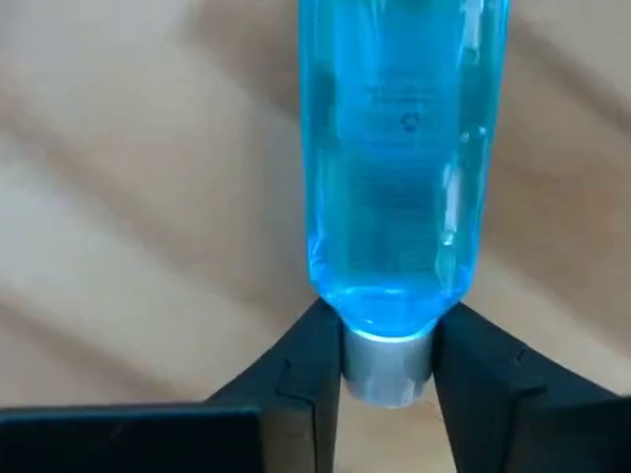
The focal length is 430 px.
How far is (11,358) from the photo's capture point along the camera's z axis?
143 millimetres

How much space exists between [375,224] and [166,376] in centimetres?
9.6

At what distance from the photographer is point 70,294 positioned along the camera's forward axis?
12.8 centimetres

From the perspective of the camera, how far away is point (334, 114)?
73mm

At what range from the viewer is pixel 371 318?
84 millimetres

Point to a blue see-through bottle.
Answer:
[400, 157]

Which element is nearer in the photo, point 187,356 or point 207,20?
point 207,20

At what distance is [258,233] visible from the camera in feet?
0.363

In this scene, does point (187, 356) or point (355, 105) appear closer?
point (355, 105)

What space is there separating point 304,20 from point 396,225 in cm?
4.0

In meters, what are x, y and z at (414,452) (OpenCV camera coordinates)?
(0.033, 0.072, 0.138)

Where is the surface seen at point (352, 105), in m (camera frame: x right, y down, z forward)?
(0.006, -0.022, 0.071)

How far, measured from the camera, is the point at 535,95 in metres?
0.087

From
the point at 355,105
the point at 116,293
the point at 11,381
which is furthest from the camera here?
the point at 11,381

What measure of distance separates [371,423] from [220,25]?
119 millimetres

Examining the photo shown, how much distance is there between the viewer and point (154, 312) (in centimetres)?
12.7

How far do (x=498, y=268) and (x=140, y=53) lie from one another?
0.098 metres

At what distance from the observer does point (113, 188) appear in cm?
11.1
